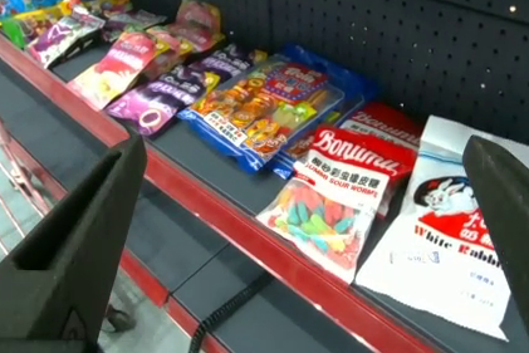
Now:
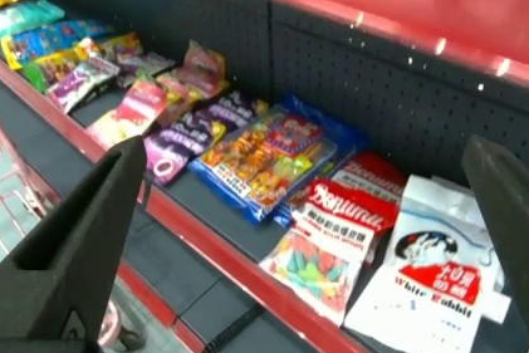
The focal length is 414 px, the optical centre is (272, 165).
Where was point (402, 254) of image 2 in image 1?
[423, 201]
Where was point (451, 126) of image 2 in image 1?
[475, 62]
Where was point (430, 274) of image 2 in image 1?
[456, 223]
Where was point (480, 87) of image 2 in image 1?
[511, 9]
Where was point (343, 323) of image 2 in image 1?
[354, 280]
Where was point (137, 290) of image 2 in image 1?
[128, 268]
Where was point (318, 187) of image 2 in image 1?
[323, 134]
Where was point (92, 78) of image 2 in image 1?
[75, 31]
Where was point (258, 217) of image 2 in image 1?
[255, 167]
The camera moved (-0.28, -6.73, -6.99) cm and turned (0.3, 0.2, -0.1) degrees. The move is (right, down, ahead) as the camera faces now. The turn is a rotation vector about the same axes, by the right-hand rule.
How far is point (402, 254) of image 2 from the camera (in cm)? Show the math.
Same point in image 1: (423, 201)
Lens distortion: small
Without the rotation = (423, 201) rotated by (-0.3, -0.2, 0.1) degrees = (421, 203)
Shift in y = 203 − 254 = -51 px
Pixels from centre = 203 − 165 = 38 px
Depth = (focal length × move down − pixels from centre × move ahead) ÷ shift = (414 × (-6.73) − 38 × (-6.99)) ÷ (-51) = (-2786.22 − (-265.62)) ÷ (-51) = -2520.6 ÷ (-51) = 49.4 cm
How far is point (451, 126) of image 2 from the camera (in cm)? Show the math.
Same point in image 1: (475, 62)
Lens distortion: small
Without the rotation = (475, 62) rotated by (-0.3, -0.2, 0.1) degrees = (473, 65)
Shift in y = 65 − 126 = -61 px
Pixels from centre = 65 − 165 = -100 px
Depth = (focal length × move down − pixels from centre × move ahead) ÷ shift = (414 × (-6.73) − (-100) × (-6.99)) ÷ (-61) = (-2786.22 − 699) ÷ (-61) = -3485.22 ÷ (-61) = 57.1 cm
